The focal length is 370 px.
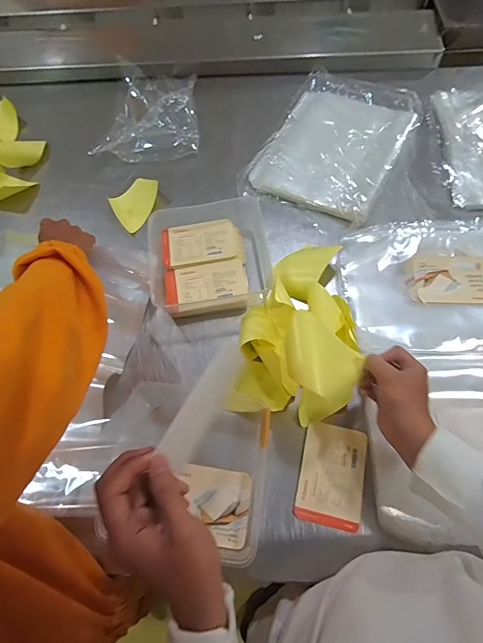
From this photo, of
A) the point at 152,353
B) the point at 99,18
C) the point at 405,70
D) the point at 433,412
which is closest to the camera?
the point at 433,412

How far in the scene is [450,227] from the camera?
2.080 feet

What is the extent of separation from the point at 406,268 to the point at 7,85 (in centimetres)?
101.6

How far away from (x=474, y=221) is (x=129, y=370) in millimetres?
656

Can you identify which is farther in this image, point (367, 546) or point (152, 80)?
point (152, 80)

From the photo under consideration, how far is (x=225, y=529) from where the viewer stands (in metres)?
0.458

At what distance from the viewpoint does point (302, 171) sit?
628mm

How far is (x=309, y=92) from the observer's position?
836 millimetres

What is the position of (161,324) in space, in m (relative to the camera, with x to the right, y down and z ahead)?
(-0.137, 0.005, 0.627)

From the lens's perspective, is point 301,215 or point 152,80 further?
point 152,80

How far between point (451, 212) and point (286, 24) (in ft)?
2.246

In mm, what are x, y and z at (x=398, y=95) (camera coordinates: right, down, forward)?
(326, -469, 759)

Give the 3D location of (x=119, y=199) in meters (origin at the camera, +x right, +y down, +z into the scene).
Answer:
(-0.232, -0.233, 0.697)

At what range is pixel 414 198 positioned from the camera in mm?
715

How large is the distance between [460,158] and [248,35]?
2.036 feet

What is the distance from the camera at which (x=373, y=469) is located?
1.649 feet

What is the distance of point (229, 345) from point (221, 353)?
1.9 centimetres

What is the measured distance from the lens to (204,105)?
84.9 cm

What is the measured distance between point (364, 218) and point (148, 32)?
2.638 ft

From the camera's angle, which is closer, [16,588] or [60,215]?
[16,588]

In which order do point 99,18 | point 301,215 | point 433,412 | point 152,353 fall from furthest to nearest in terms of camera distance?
point 99,18 → point 301,215 → point 152,353 → point 433,412

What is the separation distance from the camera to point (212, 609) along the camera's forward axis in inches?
10.87

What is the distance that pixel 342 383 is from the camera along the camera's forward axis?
17.58 inches
